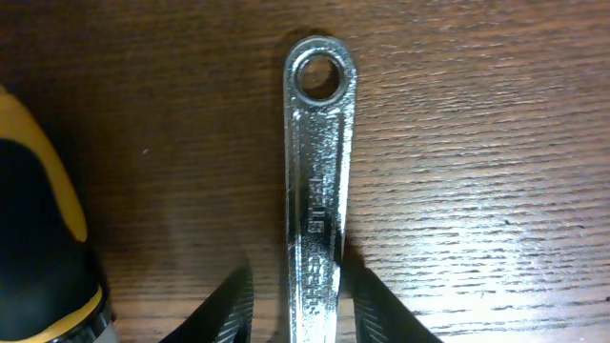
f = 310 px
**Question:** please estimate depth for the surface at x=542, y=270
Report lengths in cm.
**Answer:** 9.5

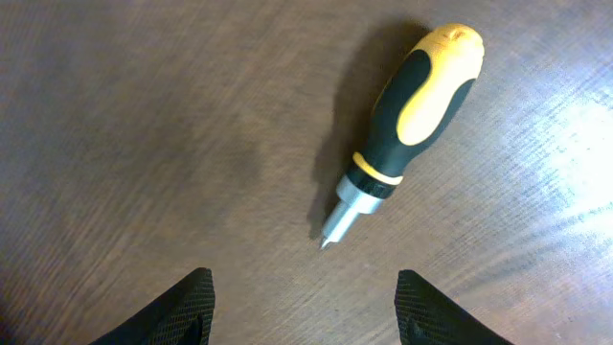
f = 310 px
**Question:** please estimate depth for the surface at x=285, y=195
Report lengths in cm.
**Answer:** 17.2

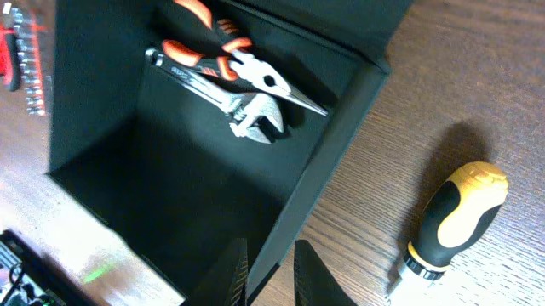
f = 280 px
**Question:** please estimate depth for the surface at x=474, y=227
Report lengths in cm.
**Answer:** 14.3

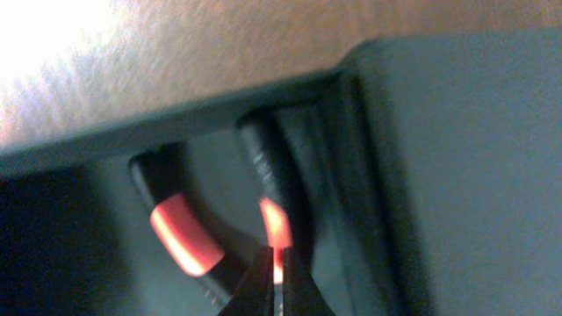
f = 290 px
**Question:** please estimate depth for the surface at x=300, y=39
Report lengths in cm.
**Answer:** 14.9

